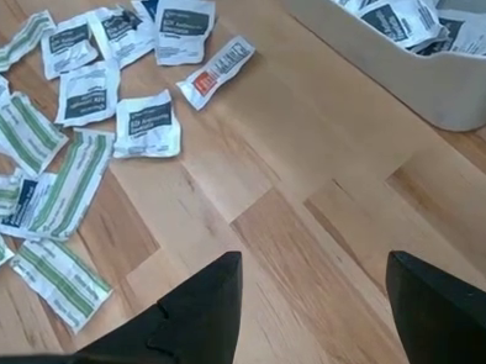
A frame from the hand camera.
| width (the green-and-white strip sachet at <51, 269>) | 3.5 cm |
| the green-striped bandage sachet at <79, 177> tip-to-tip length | 8.4 cm |
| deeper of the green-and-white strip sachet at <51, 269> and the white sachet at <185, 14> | The white sachet |
